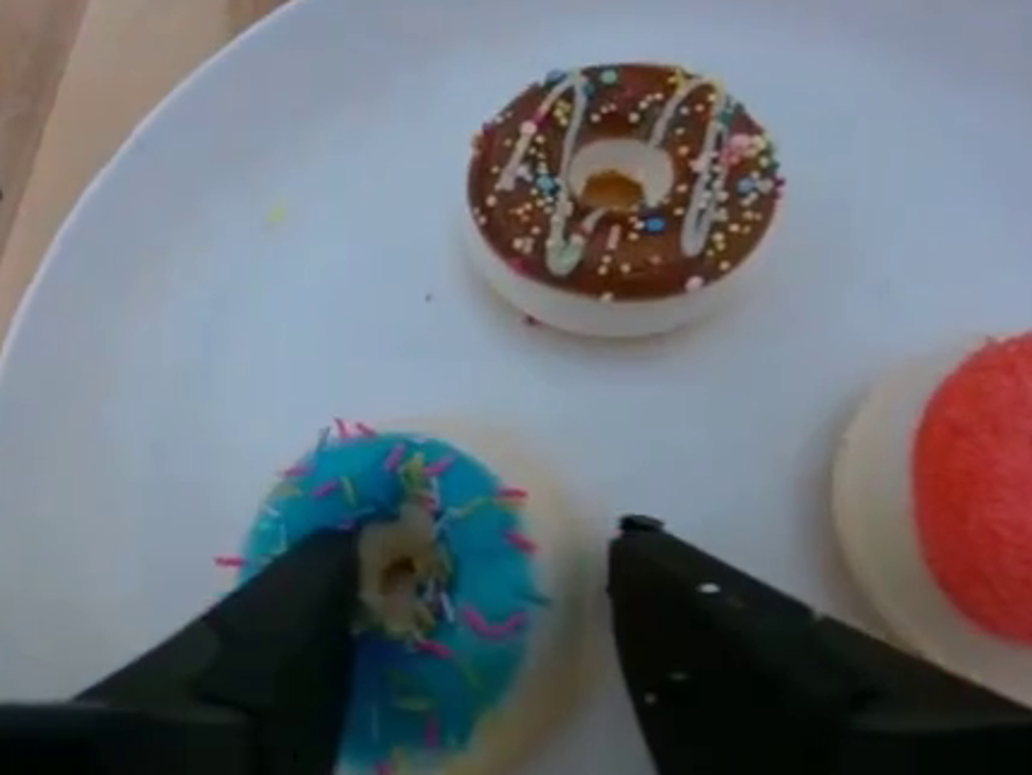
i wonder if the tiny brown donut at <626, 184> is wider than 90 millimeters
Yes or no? No.
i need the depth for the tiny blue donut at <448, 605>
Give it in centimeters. Roughly 9 centimeters.
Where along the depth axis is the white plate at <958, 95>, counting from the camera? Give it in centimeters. It's roughly 11 centimeters from the lens.
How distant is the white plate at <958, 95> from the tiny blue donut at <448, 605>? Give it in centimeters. ~10 centimeters
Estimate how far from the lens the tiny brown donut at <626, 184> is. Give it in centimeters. 11 centimeters from the camera.
